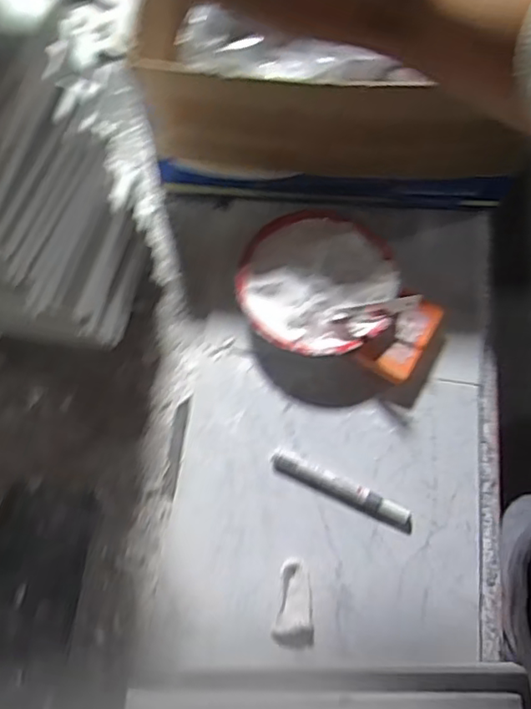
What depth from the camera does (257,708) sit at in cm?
47.6

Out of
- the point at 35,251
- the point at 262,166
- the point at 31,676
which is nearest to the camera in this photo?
the point at 35,251

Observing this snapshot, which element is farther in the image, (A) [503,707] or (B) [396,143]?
(B) [396,143]

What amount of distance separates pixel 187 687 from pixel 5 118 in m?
0.443

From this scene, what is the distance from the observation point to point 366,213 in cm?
71.2

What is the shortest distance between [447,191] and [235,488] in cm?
41.1

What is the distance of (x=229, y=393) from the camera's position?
2.090ft

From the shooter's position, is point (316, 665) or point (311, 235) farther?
point (311, 235)

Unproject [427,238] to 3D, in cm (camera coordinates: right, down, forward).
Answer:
(19.2, -13.8, 70.9)

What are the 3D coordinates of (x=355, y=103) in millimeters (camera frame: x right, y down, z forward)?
(82, -230, 545)

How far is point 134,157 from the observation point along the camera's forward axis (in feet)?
2.415

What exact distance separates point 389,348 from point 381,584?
23.1 centimetres

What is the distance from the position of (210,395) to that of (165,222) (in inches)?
8.82

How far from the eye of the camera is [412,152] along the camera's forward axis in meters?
0.617

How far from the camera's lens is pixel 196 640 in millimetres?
563

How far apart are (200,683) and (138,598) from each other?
114 mm

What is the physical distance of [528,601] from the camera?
1.514ft

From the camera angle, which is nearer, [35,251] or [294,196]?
[35,251]

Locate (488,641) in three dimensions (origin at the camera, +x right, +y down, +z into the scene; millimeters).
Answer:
(212, 273, 578)

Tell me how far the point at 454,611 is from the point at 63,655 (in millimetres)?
363

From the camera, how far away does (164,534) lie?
0.597 m

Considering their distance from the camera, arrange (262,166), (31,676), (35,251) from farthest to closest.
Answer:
(262,166), (31,676), (35,251)

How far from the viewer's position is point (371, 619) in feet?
1.855
